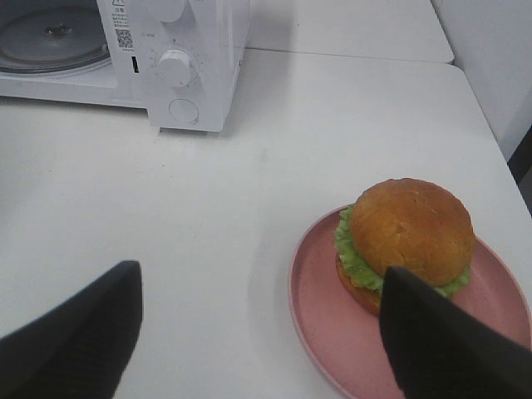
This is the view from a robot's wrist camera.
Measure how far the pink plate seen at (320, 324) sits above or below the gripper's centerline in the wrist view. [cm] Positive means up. -16.7
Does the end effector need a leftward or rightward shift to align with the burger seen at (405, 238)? right
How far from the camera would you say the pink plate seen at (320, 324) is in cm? 35.7
